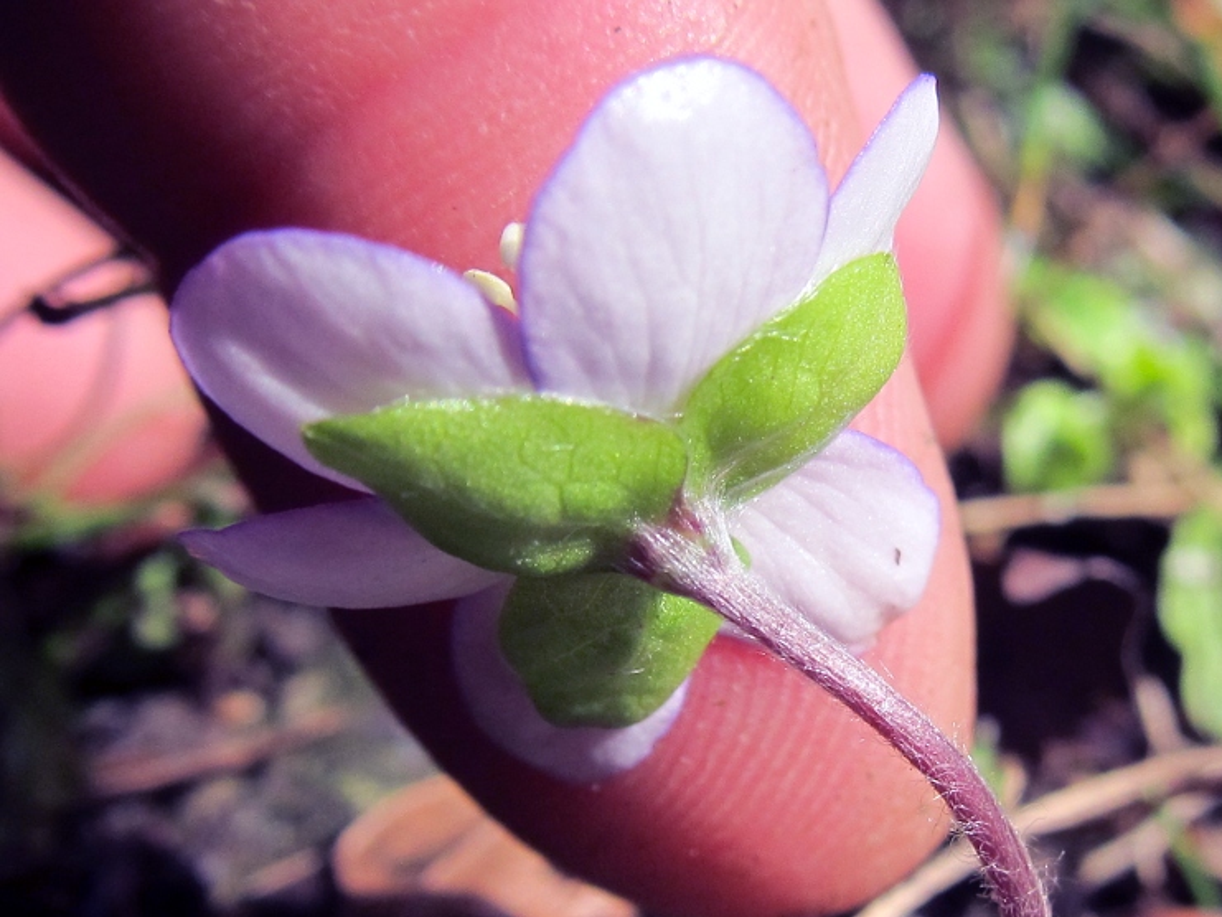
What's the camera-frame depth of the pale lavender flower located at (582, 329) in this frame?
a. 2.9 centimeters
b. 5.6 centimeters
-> b
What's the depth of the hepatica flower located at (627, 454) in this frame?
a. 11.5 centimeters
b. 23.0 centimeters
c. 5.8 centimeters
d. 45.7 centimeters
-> c
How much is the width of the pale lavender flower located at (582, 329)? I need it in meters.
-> 0.020 meters
